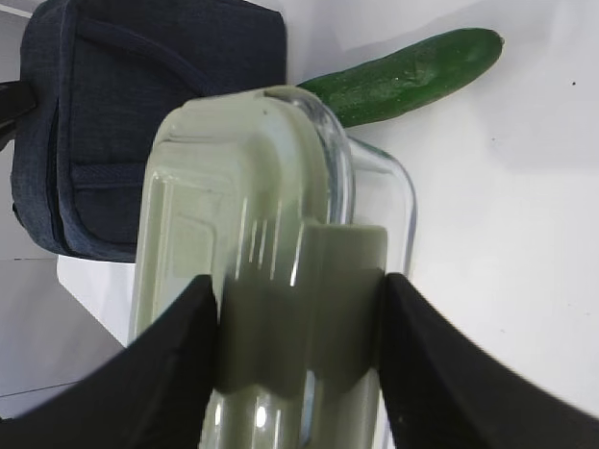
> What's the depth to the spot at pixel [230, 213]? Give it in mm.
120 mm.
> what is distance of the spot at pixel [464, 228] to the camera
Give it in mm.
Looks like 311 mm.
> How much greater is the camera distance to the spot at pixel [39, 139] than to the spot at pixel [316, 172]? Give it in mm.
Close to 225 mm.
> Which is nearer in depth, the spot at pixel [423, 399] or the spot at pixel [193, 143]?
The nearer one is the spot at pixel [423, 399].
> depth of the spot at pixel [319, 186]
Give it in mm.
The spot at pixel [319, 186] sits about 103 mm away.
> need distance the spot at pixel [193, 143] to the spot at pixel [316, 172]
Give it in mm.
About 50 mm apart.
